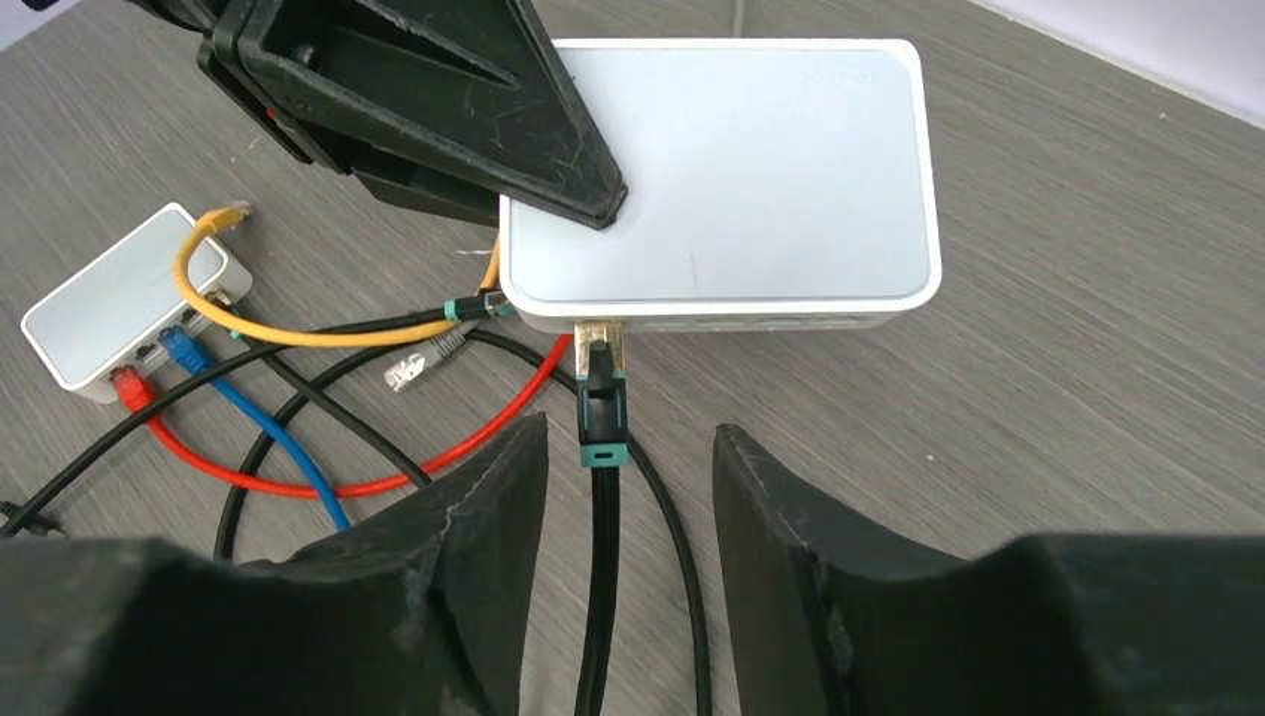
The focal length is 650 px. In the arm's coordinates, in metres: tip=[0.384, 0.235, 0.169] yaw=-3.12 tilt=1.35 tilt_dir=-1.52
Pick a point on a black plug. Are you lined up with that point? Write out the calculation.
Black plug: at (598, 402)
Where the gripper would land if lowered straight down: (622, 433)
Gap right in the image: about -0.006 m
Gap up in the image: about 0.006 m
Image right, in the arm's axes = (cos(yaw), sin(yaw)) = (cos(-3.12), sin(-3.12)) = (-1.000, -0.022)
Image up, in the arm's axes = (-sin(yaw), cos(yaw)) = (0.022, -1.000)
Move = gap right * image right + gap up * image up = -0.006 * (-1.000, -0.022) + 0.006 * (0.022, -1.000) = (0.006, -0.006) m
Goal = tip + move = (0.384, 0.235) + (0.006, -0.006) = (0.390, 0.229) m
Length of the move = sqrt(0.006^2 + (-0.006)^2) = 0.008 m
Lined up (within 0.02 m)? 0.008 < 0.02, so yes
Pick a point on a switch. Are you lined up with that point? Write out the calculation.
Switch: at (716, 163)
Where the gripper would land if lowered straight down: (622, 433)
Gap right in the image: about 0.024 m
Gap up in the image: about 0.059 m
Image right, in the arm's axes = (cos(yaw), sin(yaw)) = (cos(-3.12), sin(-3.12)) = (-1.000, -0.022)
Image up, in the arm's axes = (-sin(yaw), cos(yaw)) = (0.022, -1.000)
Move = gap right * image right + gap up * image up = 0.024 * (-1.000, -0.022) + 0.059 * (0.022, -1.000) = (-0.023, -0.060) m
Goal = tip + move = (0.384, 0.235) + (-0.023, -0.060) = (0.361, 0.175) m
Length of the move = sqrt((-0.023)^2 + (-0.060)^2) = 0.064 m
Lined up (within 0.02 m)? 0.064 >= 0.02, so no
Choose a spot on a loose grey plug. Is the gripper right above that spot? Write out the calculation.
Loose grey plug: at (416, 366)
Where the gripper would land if lowered straight down: (622, 433)
Gap right in the image: about -0.122 m
Gap up in the image: about 0.091 m
Image right, in the arm's axes = (cos(yaw), sin(yaw)) = (cos(-3.12), sin(-3.12)) = (-1.000, -0.022)
Image up, in the arm's axes = (-sin(yaw), cos(yaw)) = (0.022, -1.000)
Move = gap right * image right + gap up * image up = -0.122 * (-1.000, -0.022) + 0.091 * (0.022, -1.000) = (0.124, -0.088) m
Goal = tip + move = (0.384, 0.235) + (0.124, -0.088) = (0.508, 0.147) m
Length of the move = sqrt(0.124^2 + (-0.088)^2) = 0.152 m
Lined up (within 0.02 m)? 0.152 >= 0.02, so no
